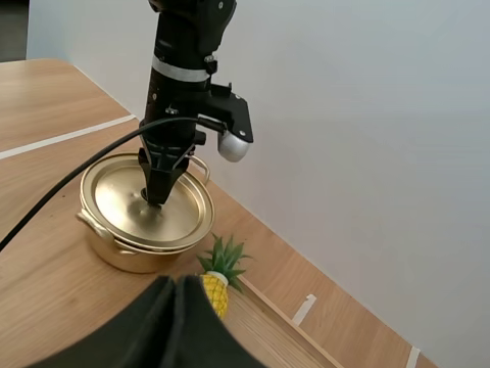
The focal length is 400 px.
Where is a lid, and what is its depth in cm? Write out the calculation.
Position in the image: (112, 184)
Edge pixels: (82, 181), (211, 227)
Size in pixels = sqrt((211 - 82)**2 + (227 - 181)**2) = 137 px
Actual size ~ 16.7 cm
Depth = focal length * actual size / size in pixels = 400 * 16.7 / 137 = 48.8 cm
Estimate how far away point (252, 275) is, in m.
0.569
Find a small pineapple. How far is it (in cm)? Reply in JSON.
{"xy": [222, 274], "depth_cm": 47.1}
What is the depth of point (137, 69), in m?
0.709
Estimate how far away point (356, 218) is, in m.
0.569
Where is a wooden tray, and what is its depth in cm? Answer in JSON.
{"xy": [264, 330], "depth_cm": 49.4}
